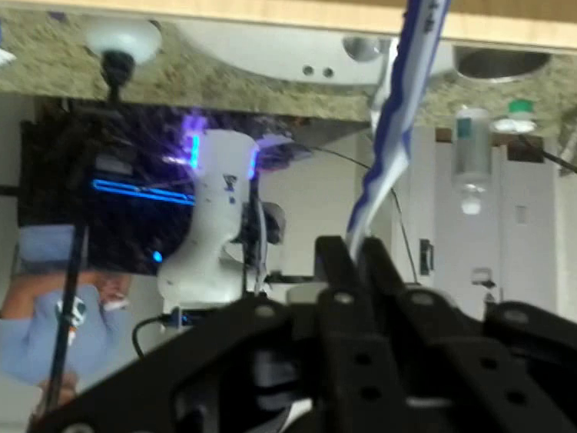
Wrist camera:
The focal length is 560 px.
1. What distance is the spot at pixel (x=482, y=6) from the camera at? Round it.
Its depth is about 39cm.
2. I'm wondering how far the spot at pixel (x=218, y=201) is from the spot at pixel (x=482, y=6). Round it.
Estimated: 84cm.
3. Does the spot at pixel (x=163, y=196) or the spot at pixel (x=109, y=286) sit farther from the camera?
The spot at pixel (x=109, y=286), I'd say.
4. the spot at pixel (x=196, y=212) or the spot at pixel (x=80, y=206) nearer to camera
Looks like the spot at pixel (x=196, y=212).
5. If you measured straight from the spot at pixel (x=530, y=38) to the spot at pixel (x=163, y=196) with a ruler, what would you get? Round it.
They're about 123cm apart.
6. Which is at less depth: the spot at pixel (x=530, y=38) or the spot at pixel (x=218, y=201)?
That would be the spot at pixel (x=530, y=38).
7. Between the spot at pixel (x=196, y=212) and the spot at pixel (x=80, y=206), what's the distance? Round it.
roughly 44cm
